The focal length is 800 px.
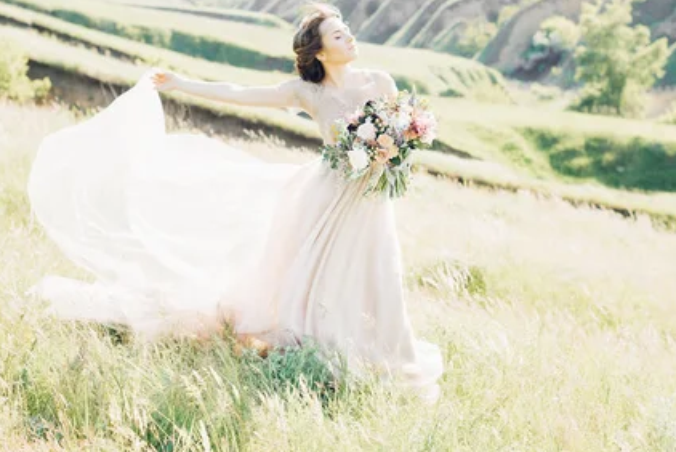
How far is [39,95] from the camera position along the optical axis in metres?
25.2

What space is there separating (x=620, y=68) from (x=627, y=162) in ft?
86.4

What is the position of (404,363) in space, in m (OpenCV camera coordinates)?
(0.46, 0.94, 5.55)

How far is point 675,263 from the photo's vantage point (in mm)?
13882

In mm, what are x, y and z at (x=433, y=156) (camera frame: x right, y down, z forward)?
(3710, -2713, 30993)

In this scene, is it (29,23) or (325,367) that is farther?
(29,23)

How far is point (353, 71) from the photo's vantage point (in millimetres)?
6169

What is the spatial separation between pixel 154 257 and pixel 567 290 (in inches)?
208

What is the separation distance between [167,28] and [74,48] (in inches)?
1483

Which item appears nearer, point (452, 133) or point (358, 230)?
point (358, 230)

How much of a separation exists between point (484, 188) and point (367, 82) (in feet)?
62.4

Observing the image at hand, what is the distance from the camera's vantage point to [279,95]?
20.4 feet

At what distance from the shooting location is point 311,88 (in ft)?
20.3

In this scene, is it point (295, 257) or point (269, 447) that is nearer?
point (269, 447)

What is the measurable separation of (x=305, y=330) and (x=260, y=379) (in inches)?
30.8

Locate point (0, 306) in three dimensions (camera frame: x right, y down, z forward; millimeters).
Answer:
(-2276, 544, 5475)

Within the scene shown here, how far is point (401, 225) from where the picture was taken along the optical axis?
11647 mm

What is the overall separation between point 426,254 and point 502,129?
1505 inches

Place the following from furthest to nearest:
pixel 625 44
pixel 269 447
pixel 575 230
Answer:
1. pixel 625 44
2. pixel 575 230
3. pixel 269 447

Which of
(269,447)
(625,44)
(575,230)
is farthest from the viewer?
(625,44)

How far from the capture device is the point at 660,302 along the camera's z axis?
9983mm

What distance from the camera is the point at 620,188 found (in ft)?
133

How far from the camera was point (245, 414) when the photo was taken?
450cm
